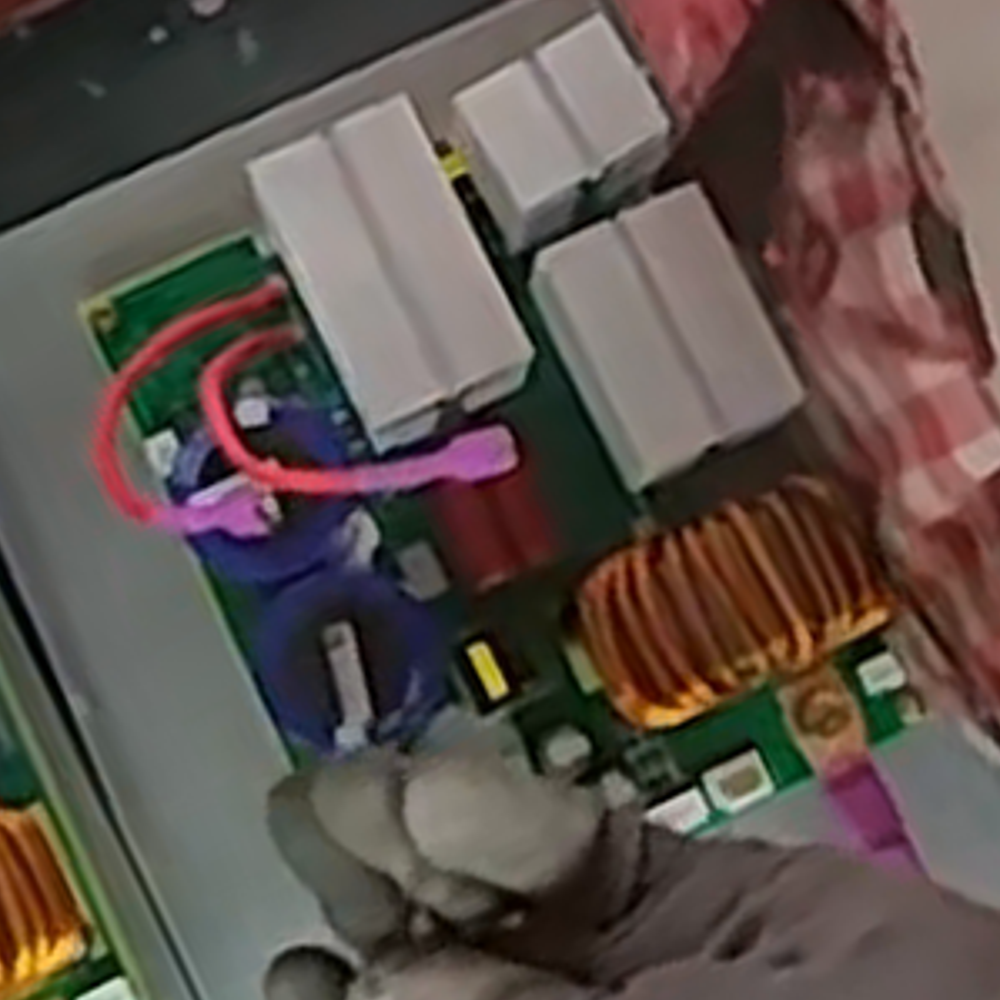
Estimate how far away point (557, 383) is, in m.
0.447
